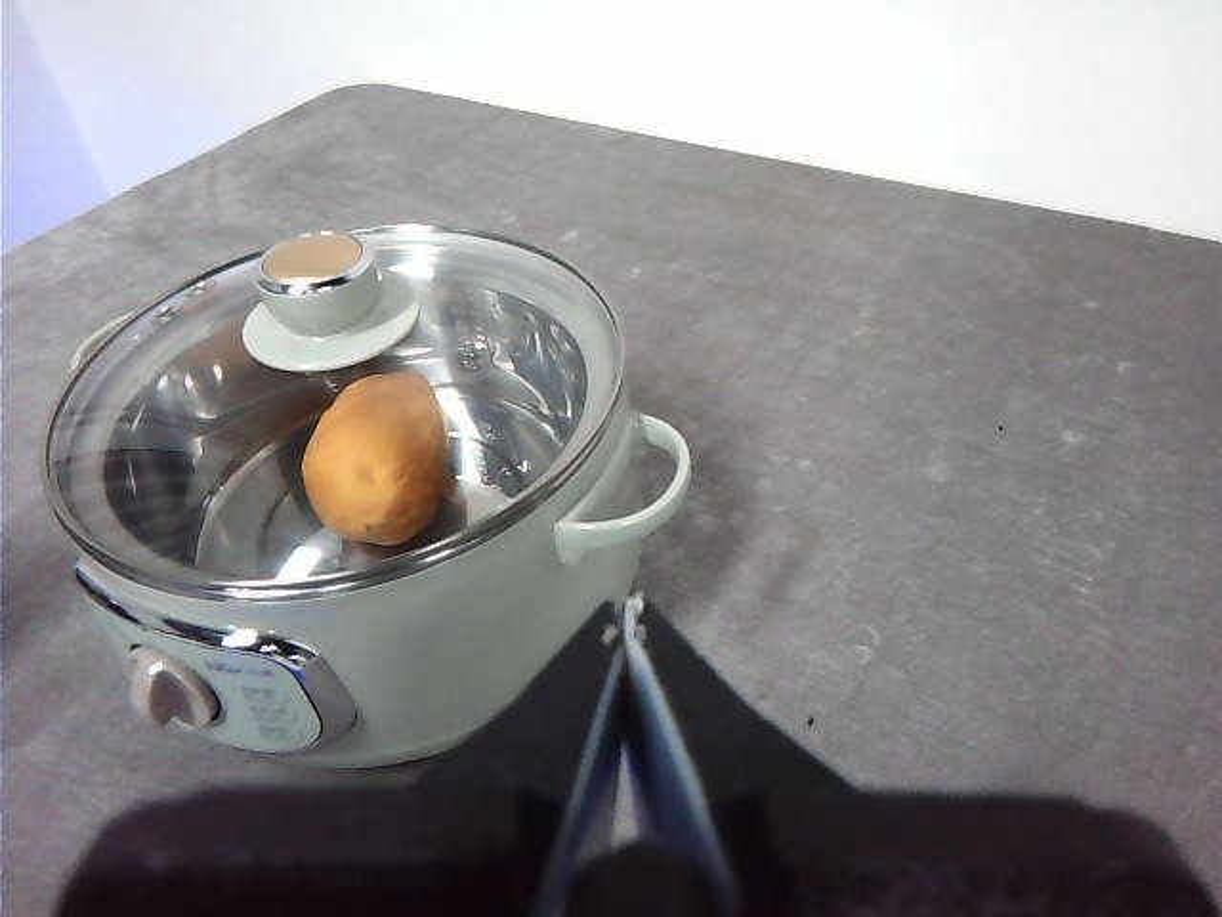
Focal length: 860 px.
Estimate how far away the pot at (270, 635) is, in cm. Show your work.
Physical span ~ 22.3 cm
Endpoints: (100, 624), (622, 362)
Span in the image = sqrt((622 - 100)**2 + (624 - 362)**2) = 584 px
Depth = focal length * physical span / span in the image = 860 * 22.3 / 584 = 32.8 cm
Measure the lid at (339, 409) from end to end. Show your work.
Physical span ~ 23.2 cm
Endpoints: (48, 482), (619, 339)
Span in the image = sqrt((619 - 48)**2 + (482 - 339)**2) = 589 px
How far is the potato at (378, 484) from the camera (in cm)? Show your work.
Physical span ~ 8.1 cm
Endpoints: (364, 378), (386, 543)
Span in the image = sqrt((386 - 364)**2 + (543 - 378)**2) = 166 px
Depth = focal length * physical span / span in the image = 860 * 8.1 / 166 = 42.0 cm
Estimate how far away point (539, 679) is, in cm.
10.1
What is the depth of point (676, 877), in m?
0.088
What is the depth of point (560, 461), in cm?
33.0
